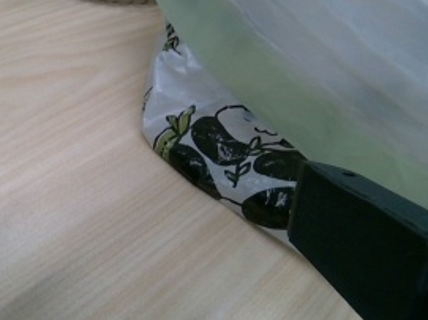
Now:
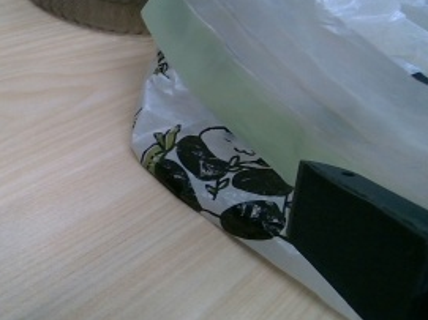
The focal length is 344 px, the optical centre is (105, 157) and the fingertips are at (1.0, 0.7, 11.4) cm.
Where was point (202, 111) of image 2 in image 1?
[218, 89]
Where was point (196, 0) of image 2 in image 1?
out of view
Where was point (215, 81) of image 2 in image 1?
[233, 57]
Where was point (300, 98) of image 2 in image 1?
[335, 74]
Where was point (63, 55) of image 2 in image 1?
[64, 33]
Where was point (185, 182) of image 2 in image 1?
[202, 168]
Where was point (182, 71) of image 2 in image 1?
[195, 47]
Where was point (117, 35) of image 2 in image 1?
[121, 6]
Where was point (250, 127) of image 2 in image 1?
[274, 108]
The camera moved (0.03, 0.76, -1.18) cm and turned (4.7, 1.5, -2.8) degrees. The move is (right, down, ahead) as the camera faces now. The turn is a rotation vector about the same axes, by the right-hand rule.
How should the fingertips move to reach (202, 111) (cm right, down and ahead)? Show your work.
Match in image 1: (218, 89)
Lens distortion: small
Without the rotation = (218, 89) rotated by (-4.7, -1.5, 2.8) degrees = (209, 124)
Parallax in y = 124 - 111 = 13 px
Pixels from centre = 124 - 157 = -33 px
Depth = (focal length * move down - pixels from centre * move ahead) / parallax = (344 * 0.76 - (-33) * (-1.18)) / 13 = (261.44 - 38.94) / 13 = 222.5 / 13 = 17.1 cm
Right of the camera = (x - centre x) * depth / focal length = (202 - 105) * 17.1 / 344 = 4.8 cm
Down from the camera = (y - centre y) * depth / focal length = (111 - 157) * 17.1 / 344 = -2.3 cm
Offset = (right, down, depth) - fingertips = (4.8, -2.3, 17.1) - (1.0, 0.7, 11.4) = (3.8, -3.0, 5.7) cm
Is that point where the fingertips would close? no
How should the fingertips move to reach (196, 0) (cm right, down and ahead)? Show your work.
Match in image 1: out of view, so can't triangulate
Estimated depth ~ 15.3 cm
Right of the camera = (x - centre x) * depth / focal length = (196 - 105) * 15.3 / 344 = 4.0 cm
Down from the camera = (y - centre y) * depth / focal length = (0 - 157) * 15.3 / 344 = -7.0 cm
Offset = (right, down, depth) - fingertips = (4.0, -7.0, 15.3) - (1.0, 0.7, 11.4) = (3.0, -7.7, 3.9) cm
Is that point where the fingertips would close? no
